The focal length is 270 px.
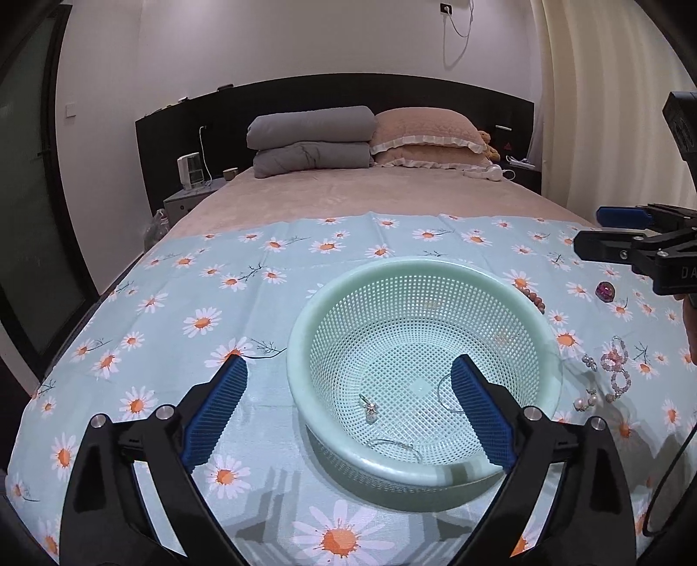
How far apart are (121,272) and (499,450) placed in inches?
78.17

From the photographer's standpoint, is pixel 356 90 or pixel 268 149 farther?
pixel 356 90

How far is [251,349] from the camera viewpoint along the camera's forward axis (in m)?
0.270

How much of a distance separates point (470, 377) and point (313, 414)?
91mm

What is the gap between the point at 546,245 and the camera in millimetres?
483

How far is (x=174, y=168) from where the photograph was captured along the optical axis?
1.486 m

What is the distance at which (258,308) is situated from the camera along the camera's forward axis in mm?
330

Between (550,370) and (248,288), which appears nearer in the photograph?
(550,370)

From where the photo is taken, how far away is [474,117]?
1447 mm

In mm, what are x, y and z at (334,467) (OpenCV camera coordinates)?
(-10, 138, 167)

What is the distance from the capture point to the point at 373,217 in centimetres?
57.2

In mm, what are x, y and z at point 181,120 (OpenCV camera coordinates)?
(-1141, -1113, 1318)

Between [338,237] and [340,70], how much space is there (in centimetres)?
149.0

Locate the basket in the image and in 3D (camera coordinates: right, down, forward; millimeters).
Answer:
(304, 321), at (-33, 29, 199)

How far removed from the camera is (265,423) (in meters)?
0.199

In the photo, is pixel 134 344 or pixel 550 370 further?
pixel 134 344

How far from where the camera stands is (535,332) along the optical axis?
0.180m

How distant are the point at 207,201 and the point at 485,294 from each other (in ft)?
3.165

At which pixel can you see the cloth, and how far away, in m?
(174, 305), 0.344 m
